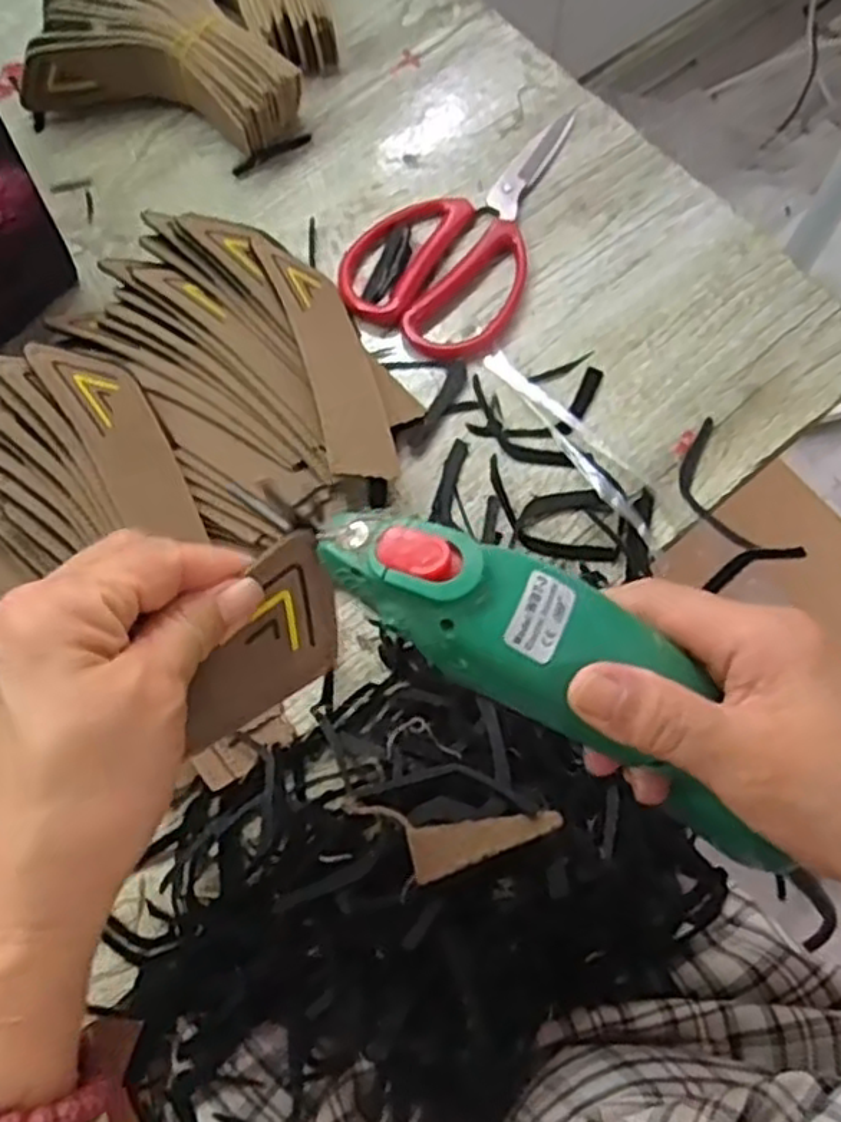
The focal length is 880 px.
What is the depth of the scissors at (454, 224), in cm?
50.5
